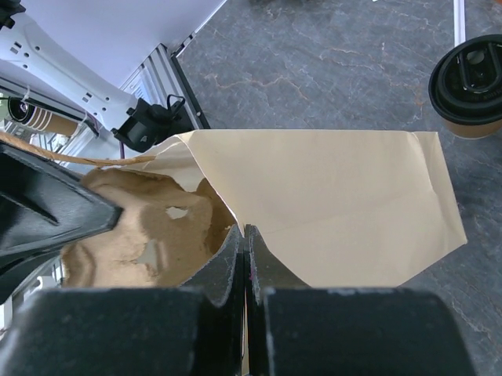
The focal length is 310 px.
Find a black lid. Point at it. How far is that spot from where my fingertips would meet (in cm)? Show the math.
Where the fingertips would meet: at (245, 231), depth ≈ 14.9 cm
Black lid: at (466, 78), depth ≈ 29.7 cm
Forward = object depth − fingertip depth = 29.7 − 14.9 = 14.8 cm
Right of the fingertips ≈ 21.4 cm
Down from the fingertips ≈ -12.9 cm
Straight-line distance = √(forward² + right² + down²) = √(14.8² + 21.4² + (-12.9)²) = 29.0 cm
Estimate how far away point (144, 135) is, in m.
0.536
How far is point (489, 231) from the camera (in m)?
0.347
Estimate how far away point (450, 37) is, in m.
0.413
